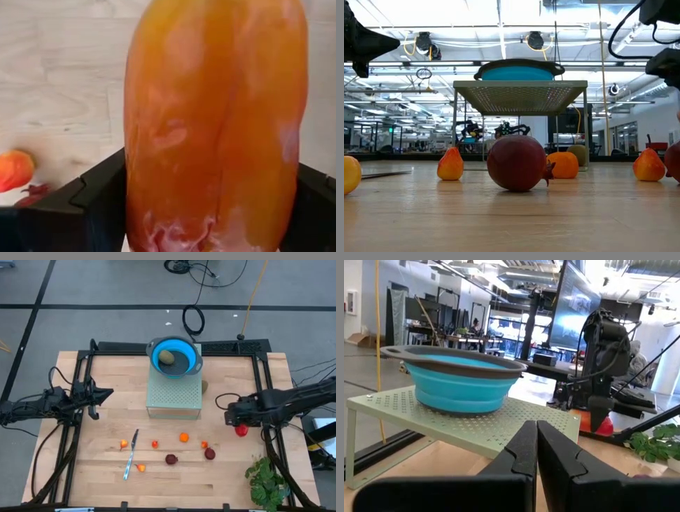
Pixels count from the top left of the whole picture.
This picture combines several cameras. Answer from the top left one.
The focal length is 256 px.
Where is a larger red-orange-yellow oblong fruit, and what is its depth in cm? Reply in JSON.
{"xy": [217, 102], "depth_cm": 6.2}
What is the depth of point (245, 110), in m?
0.062
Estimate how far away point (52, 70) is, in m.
0.182
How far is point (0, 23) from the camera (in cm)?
17.2
